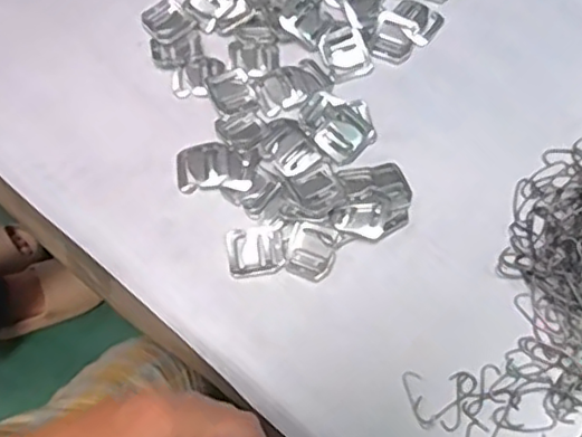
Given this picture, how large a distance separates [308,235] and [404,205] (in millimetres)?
65

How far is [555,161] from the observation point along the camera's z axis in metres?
0.460

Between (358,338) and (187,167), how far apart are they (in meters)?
0.155

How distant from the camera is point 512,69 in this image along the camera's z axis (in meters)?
0.492

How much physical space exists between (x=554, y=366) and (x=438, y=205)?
122 mm

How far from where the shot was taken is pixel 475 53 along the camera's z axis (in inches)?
19.57

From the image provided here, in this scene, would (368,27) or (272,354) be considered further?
(368,27)

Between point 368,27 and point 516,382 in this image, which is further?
point 368,27

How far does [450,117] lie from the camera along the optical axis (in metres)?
0.476

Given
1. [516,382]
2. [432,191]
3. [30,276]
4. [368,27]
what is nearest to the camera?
[516,382]

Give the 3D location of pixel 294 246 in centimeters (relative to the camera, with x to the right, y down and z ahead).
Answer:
(0.2, 1.8, 43.1)

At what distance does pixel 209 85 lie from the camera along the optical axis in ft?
1.572

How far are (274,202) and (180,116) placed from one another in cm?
9.1

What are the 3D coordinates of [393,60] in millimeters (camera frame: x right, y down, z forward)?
(73, -110, 491)

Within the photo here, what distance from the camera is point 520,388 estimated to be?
402 millimetres

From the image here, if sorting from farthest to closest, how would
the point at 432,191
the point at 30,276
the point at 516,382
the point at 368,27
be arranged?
the point at 30,276
the point at 368,27
the point at 432,191
the point at 516,382

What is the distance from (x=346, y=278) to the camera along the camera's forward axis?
0.427 metres

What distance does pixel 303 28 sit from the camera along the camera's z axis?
491 mm

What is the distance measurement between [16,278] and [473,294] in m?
0.937

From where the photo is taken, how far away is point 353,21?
1.631 ft

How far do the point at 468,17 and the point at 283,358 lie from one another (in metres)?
0.283

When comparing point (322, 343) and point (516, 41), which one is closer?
point (322, 343)

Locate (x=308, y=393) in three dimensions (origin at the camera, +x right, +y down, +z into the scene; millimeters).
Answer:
(11, 105, 407)
